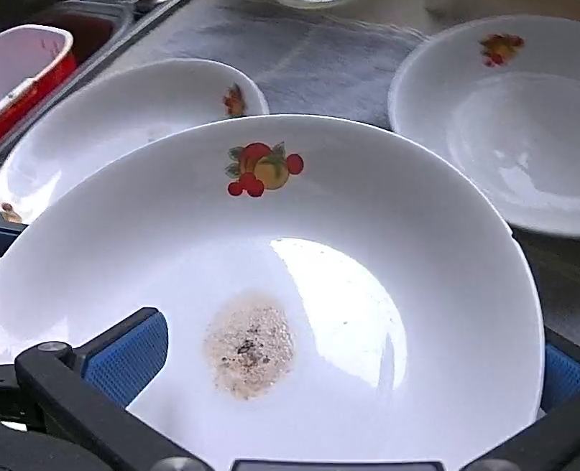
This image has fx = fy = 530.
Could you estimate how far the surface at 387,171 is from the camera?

157 millimeters

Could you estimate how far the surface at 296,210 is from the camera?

177 millimeters

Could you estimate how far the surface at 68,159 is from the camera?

332 millimeters

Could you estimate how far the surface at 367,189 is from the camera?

164 millimeters

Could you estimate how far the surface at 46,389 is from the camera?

74 millimeters

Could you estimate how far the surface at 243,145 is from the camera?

175 millimeters

